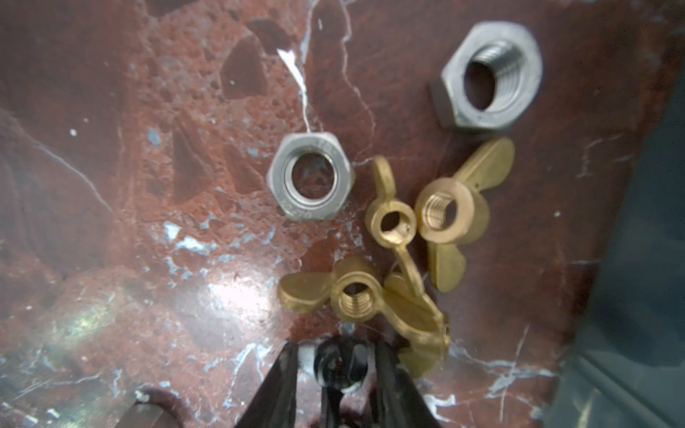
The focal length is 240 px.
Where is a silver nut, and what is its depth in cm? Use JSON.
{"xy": [498, 45], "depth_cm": 6.3}
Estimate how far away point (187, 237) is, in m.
0.09
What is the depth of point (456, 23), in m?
0.07
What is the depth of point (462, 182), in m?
0.07
